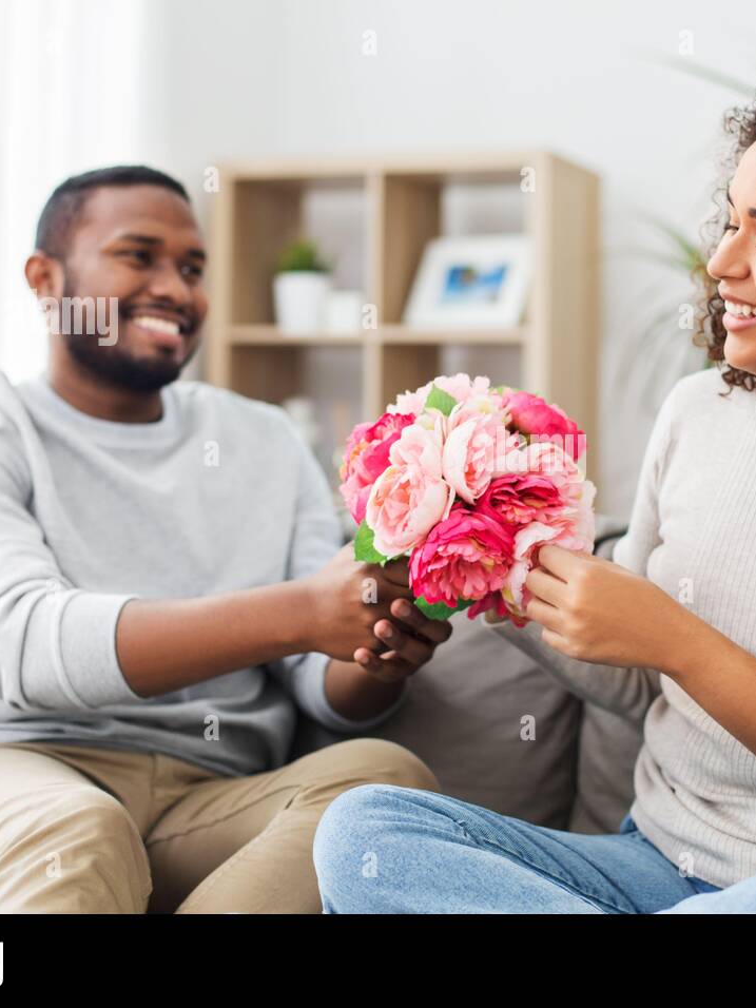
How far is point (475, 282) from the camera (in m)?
3.381
